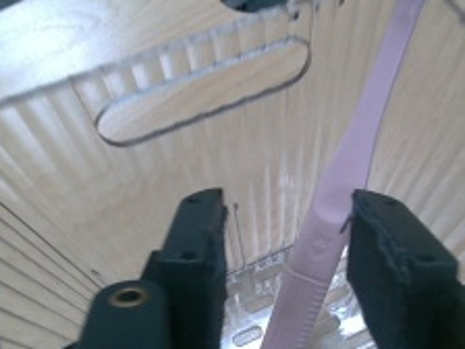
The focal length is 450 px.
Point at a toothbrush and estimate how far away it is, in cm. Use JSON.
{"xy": [322, 239], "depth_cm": 10.4}
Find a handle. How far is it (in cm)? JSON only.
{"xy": [258, 73], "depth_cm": 24.5}
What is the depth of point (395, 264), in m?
0.082
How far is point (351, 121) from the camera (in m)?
0.114
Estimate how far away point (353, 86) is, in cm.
12.1
